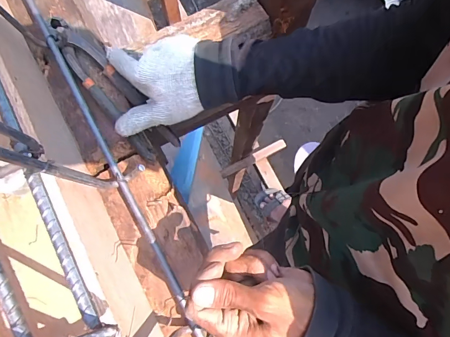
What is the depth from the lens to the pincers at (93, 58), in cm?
44.3
